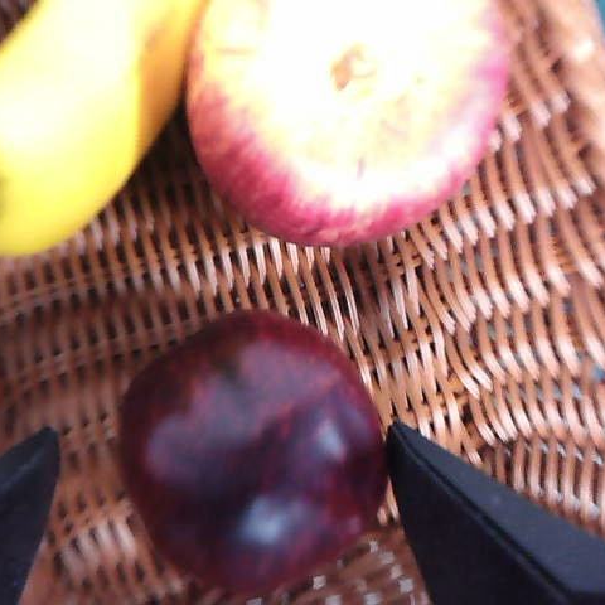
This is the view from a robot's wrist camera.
**distance camera the banana near (13, 140)
[m]**
It's roughly 0.100 meters from the lens.

**Can the hand, opened 0.11 meters, get around the plum near (253, 451)?**
yes

**Tell me the distance between the banana near (13, 140) and the apple near (349, 115). [m]**
Roughly 0.064 meters in a straight line.

**Please tell me the depth of the apple near (349, 115) as seen from the camera. [m]**
The depth is 0.114 meters.

